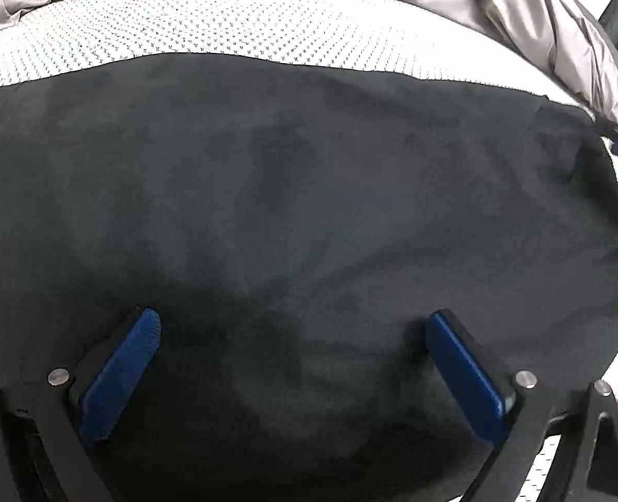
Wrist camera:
For this image, determine the depth of pixel x=334, y=426. Measure in mm.
106 mm
How much more distant than pixel x=103, y=299 is pixel x=509, y=309, in mm?
32 mm
Who's farther from the camera here, pixel x=396, y=263 or pixel x=284, y=388?
pixel x=396, y=263
